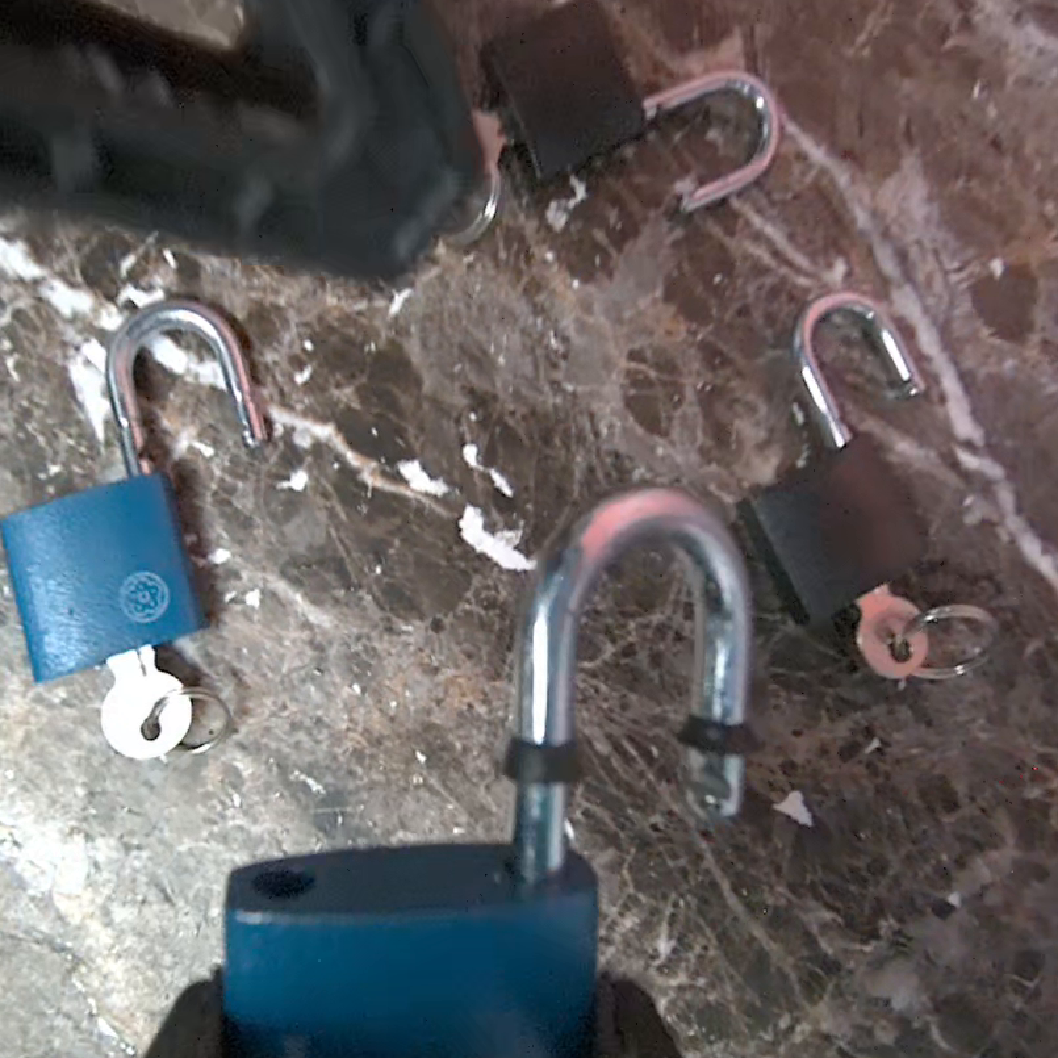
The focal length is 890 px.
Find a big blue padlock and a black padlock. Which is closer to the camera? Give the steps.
Big blue padlock: pixel (405, 960), depth ≈ 8.2 cm
Black padlock: pixel (835, 532), depth ≈ 18.9 cm
Compare the depths: 8.2 < 18.9
Closer: big blue padlock
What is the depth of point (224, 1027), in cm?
8.3
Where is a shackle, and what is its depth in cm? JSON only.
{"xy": [178, 313], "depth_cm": 20.3}
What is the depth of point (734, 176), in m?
0.205
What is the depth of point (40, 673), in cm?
18.7
